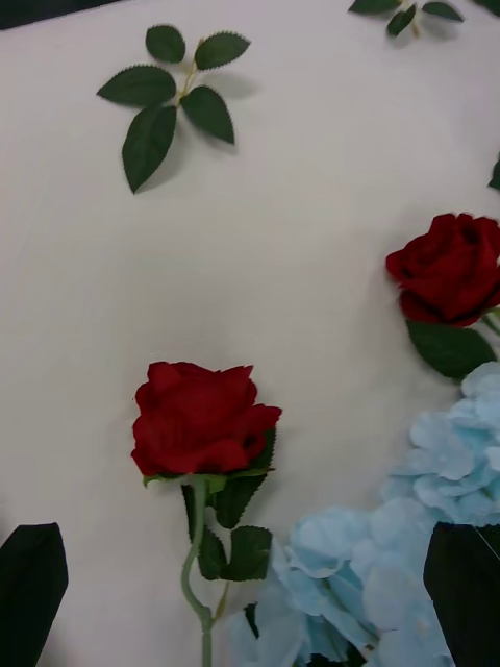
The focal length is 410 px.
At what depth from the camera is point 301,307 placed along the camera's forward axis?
12.42 inches

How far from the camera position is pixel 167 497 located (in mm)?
264

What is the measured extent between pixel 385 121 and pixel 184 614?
0.427 m

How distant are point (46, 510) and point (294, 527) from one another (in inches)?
6.24

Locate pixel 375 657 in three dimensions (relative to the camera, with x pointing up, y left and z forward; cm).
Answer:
(-15.4, -6.1, 19.2)

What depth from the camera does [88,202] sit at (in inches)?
11.69

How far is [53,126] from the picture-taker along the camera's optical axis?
0.998ft

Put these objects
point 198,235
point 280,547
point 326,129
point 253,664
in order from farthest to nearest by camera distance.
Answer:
point 326,129 → point 198,235 → point 280,547 → point 253,664

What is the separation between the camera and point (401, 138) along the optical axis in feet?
1.234

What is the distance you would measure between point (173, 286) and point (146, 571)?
0.619 feet

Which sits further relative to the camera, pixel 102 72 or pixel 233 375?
pixel 102 72

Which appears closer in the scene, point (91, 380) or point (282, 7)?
point (91, 380)

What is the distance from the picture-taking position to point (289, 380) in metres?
0.300

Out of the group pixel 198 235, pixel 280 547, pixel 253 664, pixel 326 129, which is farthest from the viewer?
pixel 326 129

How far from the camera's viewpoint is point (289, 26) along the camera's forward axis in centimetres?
37.7

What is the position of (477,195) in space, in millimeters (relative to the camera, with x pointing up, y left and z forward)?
(130, -216, 381)

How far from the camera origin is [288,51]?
0.370 m

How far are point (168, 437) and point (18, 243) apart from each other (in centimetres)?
17.5

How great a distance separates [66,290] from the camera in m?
0.280

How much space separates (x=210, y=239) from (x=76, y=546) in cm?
22.6

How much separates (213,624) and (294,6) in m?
0.513

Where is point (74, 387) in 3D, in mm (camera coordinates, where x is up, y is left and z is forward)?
(-35, 114, 267)

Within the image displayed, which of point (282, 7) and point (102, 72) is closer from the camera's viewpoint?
point (102, 72)
